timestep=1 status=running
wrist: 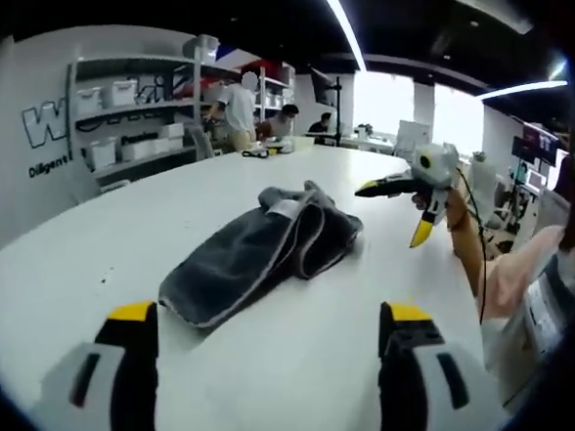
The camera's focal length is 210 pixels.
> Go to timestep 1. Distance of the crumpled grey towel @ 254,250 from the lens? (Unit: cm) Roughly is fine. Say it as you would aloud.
twenty-nine centimetres
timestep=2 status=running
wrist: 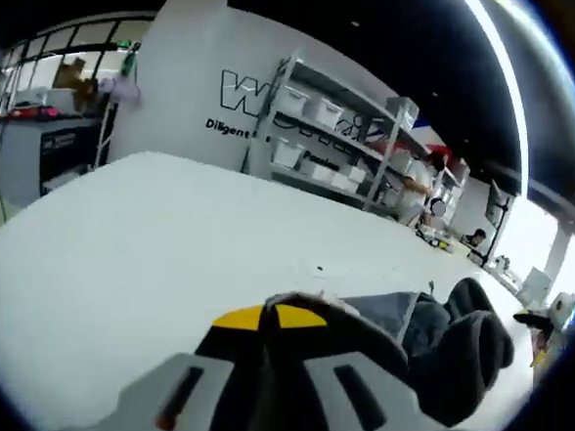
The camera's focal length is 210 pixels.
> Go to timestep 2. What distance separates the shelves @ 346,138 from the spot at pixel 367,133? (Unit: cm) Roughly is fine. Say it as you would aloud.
one hundred one centimetres
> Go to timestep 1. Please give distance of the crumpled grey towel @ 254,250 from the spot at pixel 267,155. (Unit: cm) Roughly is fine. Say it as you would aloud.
ninety-four centimetres
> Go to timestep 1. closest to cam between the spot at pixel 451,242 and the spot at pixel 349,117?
the spot at pixel 451,242
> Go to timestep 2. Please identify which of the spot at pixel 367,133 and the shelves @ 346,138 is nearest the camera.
the shelves @ 346,138
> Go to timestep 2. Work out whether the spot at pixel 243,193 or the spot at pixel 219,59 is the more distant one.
the spot at pixel 219,59
